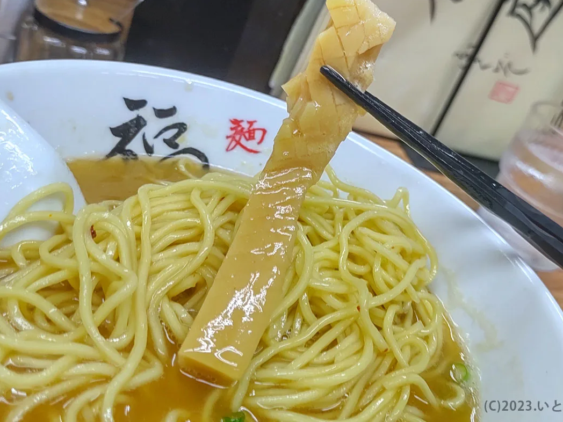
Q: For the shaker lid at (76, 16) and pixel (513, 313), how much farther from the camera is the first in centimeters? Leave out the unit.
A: 11.4
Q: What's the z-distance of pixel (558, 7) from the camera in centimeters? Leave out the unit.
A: 54.0
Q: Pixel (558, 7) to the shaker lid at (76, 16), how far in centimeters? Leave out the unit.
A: 36.2
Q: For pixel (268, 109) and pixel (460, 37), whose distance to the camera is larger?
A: pixel (460, 37)
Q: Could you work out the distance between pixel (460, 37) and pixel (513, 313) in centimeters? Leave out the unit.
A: 24.9
